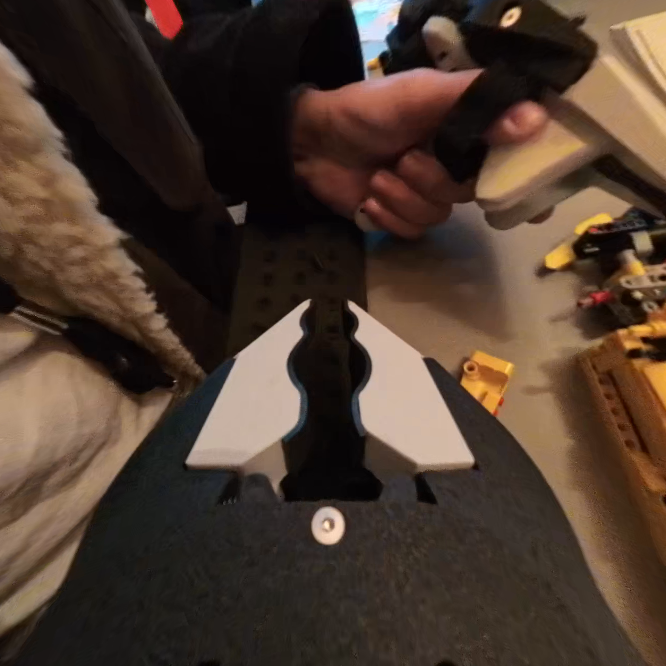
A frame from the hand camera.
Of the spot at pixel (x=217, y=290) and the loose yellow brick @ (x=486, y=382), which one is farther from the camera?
The spot at pixel (x=217, y=290) lies farther out.
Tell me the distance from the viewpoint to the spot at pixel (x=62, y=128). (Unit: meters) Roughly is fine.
I'd say 0.11 meters.
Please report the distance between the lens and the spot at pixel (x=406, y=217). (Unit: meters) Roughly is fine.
The spot at pixel (x=406, y=217) sits about 0.18 meters away.
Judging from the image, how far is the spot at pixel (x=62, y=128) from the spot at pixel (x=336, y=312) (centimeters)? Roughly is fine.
Close to 15 centimeters.
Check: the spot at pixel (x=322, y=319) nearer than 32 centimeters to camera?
Yes.
